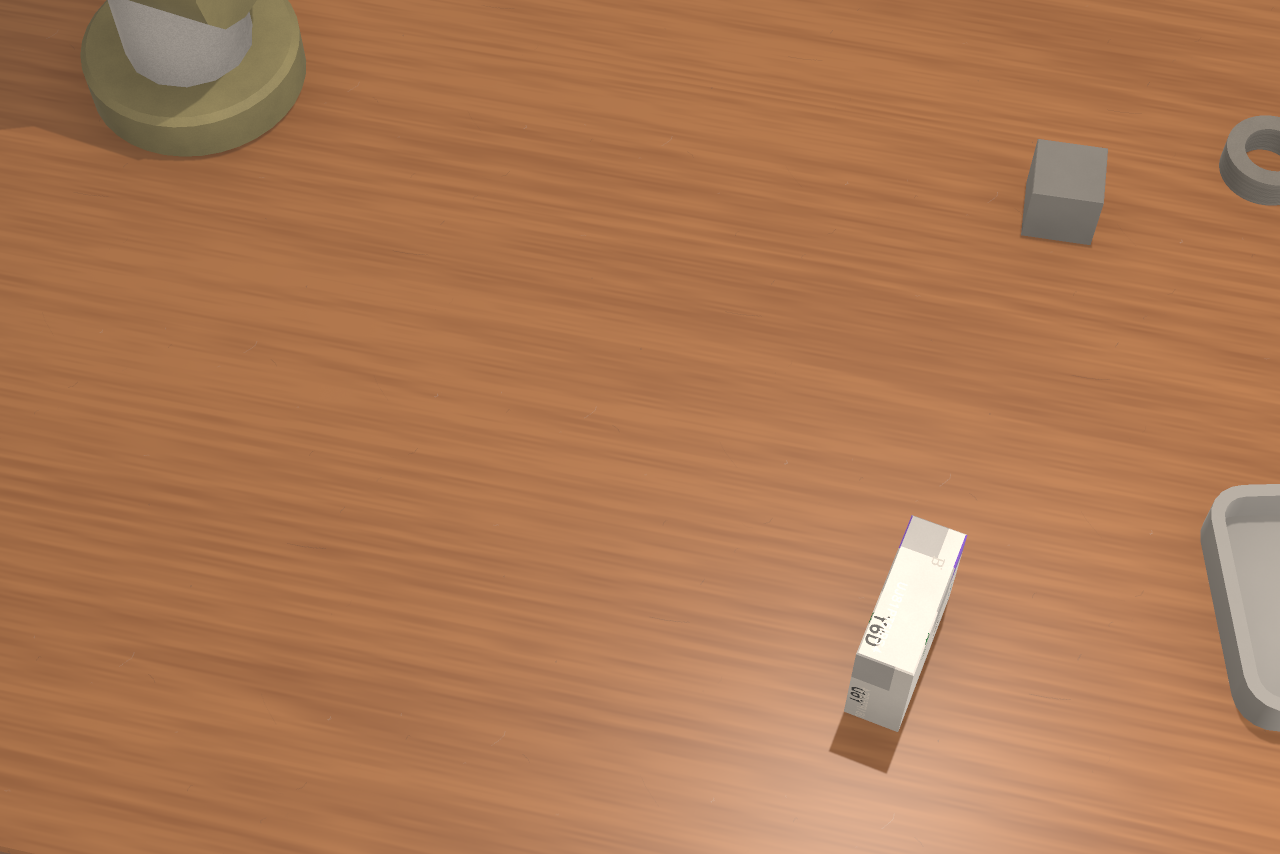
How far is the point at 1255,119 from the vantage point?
1.170 m

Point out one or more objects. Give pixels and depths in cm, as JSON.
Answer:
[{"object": "box", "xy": [904, 623], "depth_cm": 94.1}]

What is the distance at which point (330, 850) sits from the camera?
3.137 feet

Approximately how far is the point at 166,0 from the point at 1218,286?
0.614 metres

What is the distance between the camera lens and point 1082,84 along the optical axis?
3.967 ft

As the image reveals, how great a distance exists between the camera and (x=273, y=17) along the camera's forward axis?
1.194 m

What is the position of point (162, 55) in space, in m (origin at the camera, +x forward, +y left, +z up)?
(1.143, 0.278, 0.216)

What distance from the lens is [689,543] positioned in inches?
41.09

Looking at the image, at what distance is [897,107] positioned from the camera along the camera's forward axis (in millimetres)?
1200

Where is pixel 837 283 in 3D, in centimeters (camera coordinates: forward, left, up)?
(113.2, -11.4, 8.3)

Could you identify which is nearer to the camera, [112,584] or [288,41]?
[112,584]

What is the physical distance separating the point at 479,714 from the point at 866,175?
40.8 cm

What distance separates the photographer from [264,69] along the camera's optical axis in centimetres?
117.2

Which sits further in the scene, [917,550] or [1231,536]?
[1231,536]

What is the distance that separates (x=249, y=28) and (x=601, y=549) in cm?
39.6

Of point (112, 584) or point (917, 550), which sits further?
point (112, 584)

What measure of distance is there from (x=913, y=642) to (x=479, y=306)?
13.31 inches

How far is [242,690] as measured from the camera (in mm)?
1000
